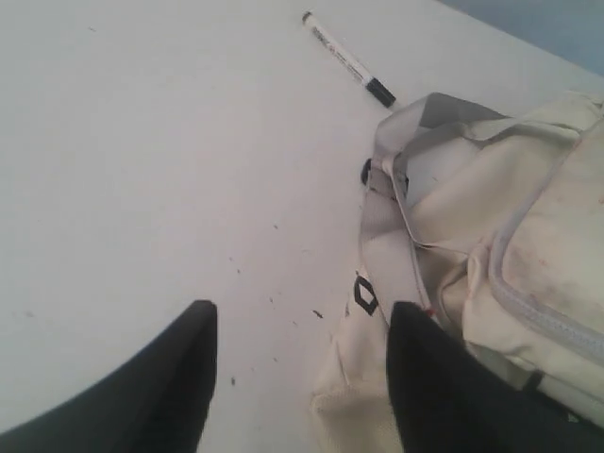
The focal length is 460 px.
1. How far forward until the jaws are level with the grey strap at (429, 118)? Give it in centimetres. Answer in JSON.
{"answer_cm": 38.6}
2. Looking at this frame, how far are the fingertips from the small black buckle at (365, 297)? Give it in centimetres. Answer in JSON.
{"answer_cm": 21.1}
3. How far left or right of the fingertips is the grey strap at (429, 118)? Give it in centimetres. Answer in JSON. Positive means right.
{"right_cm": 13.3}
